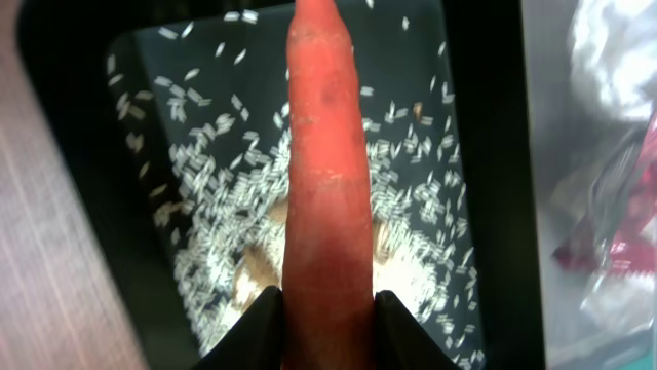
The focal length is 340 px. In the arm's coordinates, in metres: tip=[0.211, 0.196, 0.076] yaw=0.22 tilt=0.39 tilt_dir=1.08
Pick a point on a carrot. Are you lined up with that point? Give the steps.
Carrot: at (326, 265)
Where the gripper would land: (326, 304)
Error right in the image ≈ -0.003 m
Error up in the image ≈ 0.016 m
Image right, in the arm's axes = (cos(yaw), sin(yaw)) = (cos(0.22), sin(0.22)) = (0.976, 0.218)
Image up, in the arm's axes = (-sin(yaw), cos(yaw)) = (-0.218, 0.976)
Move = error right × image right + error up × image up = -0.003 × (0.976, 0.218) + 0.016 × (-0.218, 0.976) = (-0.006, 0.015) m
Target = tip + move = (0.211, 0.196) + (-0.006, 0.015) = (0.205, 0.211) m
Distance to move = √((-0.006)² + 0.015²) = 0.016 m
Lined up (within 0.02 m)? 0.016 < 0.02, so yes
